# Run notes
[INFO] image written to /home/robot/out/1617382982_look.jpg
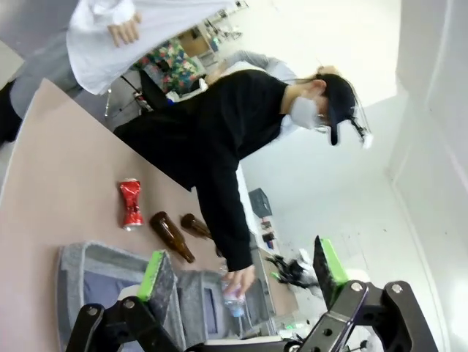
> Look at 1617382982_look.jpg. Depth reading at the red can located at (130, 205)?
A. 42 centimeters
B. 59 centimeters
B
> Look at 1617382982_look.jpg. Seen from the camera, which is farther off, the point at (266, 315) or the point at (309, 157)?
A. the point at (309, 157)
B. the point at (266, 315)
A
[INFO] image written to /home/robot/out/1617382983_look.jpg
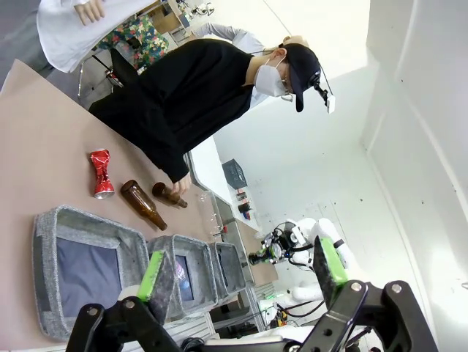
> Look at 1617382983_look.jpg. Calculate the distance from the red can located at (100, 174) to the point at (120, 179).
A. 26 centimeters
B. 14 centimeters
B
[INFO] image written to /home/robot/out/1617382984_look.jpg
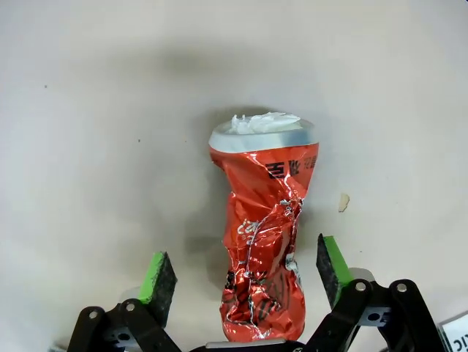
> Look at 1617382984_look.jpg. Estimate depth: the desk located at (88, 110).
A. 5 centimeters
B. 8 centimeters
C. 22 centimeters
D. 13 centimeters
D
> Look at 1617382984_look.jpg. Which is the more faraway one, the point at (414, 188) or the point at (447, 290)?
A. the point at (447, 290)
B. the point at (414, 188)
A
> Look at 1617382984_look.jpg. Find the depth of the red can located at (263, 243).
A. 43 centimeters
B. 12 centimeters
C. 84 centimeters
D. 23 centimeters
B
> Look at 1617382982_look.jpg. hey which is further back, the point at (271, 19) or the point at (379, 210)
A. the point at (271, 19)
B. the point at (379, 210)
A
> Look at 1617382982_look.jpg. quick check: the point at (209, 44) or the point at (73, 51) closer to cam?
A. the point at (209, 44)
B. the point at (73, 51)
B
